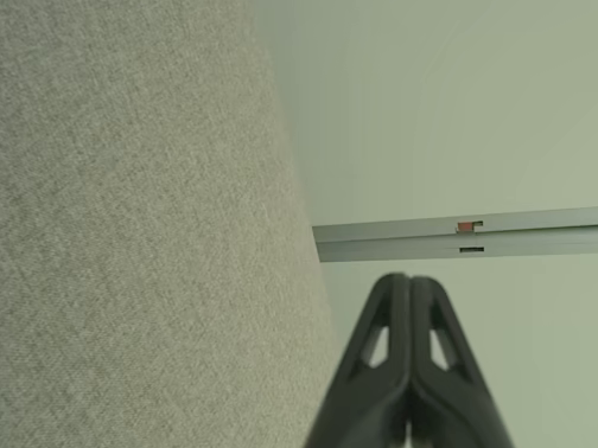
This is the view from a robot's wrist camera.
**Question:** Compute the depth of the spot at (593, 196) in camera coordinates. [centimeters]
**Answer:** 67.2 centimetres

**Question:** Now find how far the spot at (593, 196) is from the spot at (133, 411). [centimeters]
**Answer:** 63.1 centimetres

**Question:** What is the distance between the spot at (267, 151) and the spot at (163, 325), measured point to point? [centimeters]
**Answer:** 15.6 centimetres

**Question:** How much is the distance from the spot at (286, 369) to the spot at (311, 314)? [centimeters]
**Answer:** 6.5 centimetres

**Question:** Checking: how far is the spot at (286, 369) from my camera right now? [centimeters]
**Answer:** 34.5 centimetres

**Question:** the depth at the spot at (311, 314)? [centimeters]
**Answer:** 40.4 centimetres

